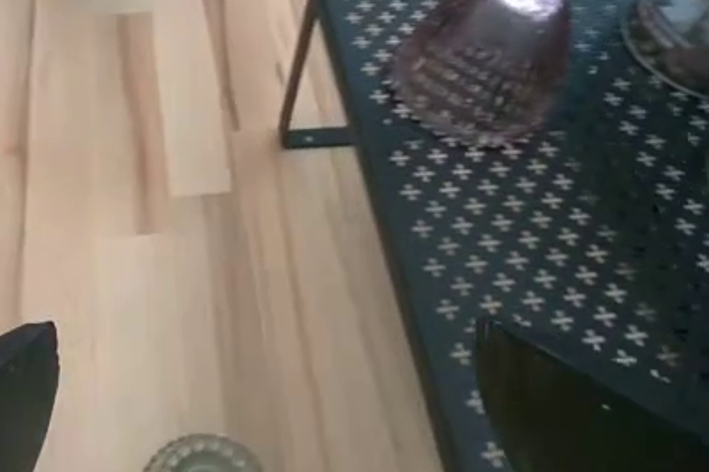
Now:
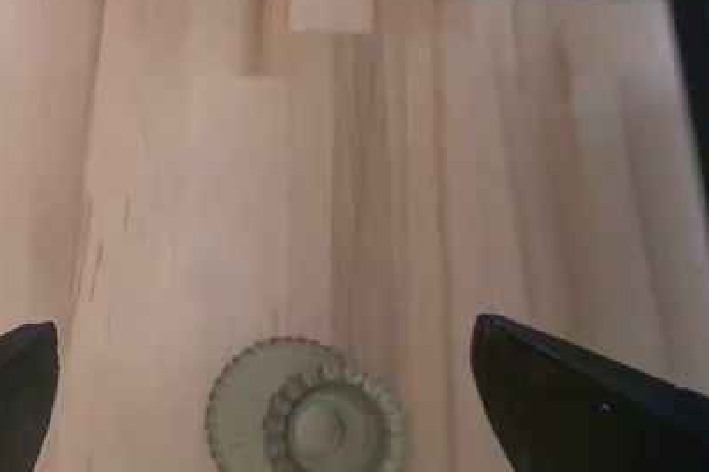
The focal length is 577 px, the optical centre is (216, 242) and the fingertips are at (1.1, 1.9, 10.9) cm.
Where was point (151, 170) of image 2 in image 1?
[72, 319]
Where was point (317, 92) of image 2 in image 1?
[194, 240]
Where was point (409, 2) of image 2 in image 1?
[255, 165]
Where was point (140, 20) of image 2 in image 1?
[55, 205]
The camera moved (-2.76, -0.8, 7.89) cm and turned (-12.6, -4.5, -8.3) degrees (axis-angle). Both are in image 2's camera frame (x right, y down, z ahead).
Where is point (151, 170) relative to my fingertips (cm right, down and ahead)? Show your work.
In image 1: (72, 319)
Lens distortion: small
With the camera's turn undone = (72, 319) rotated by (12.6, 4.5, 8.3) degrees = (119, 174)
Parallax in x = 119 − 151 = -32 px
Pixels from centre = 119 − 216 = -97 px
Depth = (focal length × move right − pixels from centre × move ahead) / parallax = (577 × (-2.76) − (-97) × 7.89) / (-32) = (-1592.52 − (-765.33)) / (-32) = -827.19 / (-32) = 25.8 cm
Right of the camera = (x − centre x) × depth / focal length = (151 − 216) × 25.8 / 577 = -2.9 cm
Down from the camera = (y − centre y) × depth / focal length = (170 − 242) × 25.8 / 577 = -3.2 cm
Offset = (right, down, depth) − fingertips = (-2.9, -3.2, 25.8) − (1.1, 1.9, 10.9) = (-4.0, -5.1, 14.9) cm
Would the fingertips close on that exact spot? no
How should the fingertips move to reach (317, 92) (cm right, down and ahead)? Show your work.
In image 1: (194, 240)
Lens distortion: small
With the camera's turn undone = (194, 240) rotated by (12.6, 4.5, 8.3) degrees = (249, 111)
Parallax in x = 249 − 317 = -68 px
Pixels from centre = 249 − 216 = 33 px
Depth = (focal length × move right − pixels from centre × move ahead) / parallax = (577 × (-2.76) − 33 × 7.89) / (-68) = (-1592.52 − 260.37) / (-68) = -1852.89 / (-68) = 27.2 cm
Right of the camera = (x − centre x) × depth / focal length = (317 − 216) × 27.2 / 577 = 4.8 cm
Down from the camera = (y − centre y) × depth / focal length = (92 − 242) × 27.2 / 577 = -7.1 cm
Offset = (right, down, depth) − fingertips = (4.8, -7.1, 27.2) − (1.1, 1.9, 10.9) = (3.7, -9.0, 16.3) cm
Would the fingertips close on that exact spot? no
